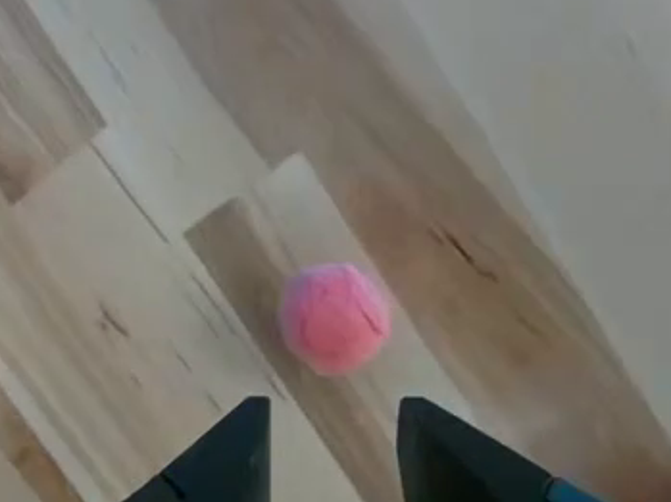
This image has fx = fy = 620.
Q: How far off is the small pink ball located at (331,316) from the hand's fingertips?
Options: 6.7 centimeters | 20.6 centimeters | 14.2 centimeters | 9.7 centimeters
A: 6.7 centimeters
